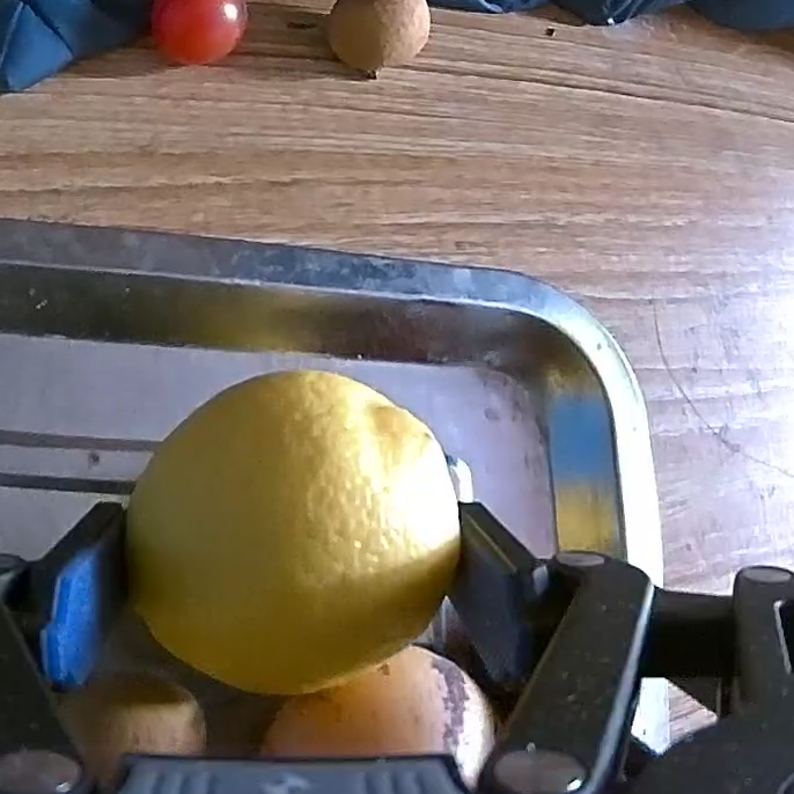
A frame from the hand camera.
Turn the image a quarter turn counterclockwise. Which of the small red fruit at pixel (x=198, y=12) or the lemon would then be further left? The small red fruit
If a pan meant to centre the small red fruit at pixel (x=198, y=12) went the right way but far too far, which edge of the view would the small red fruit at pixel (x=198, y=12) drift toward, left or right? Right
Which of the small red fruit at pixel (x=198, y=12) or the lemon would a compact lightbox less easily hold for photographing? The lemon
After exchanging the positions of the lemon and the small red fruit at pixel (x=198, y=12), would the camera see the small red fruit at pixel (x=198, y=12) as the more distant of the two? No
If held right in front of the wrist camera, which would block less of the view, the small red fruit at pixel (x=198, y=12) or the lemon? The small red fruit
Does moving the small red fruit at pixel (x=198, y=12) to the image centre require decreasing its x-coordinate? No
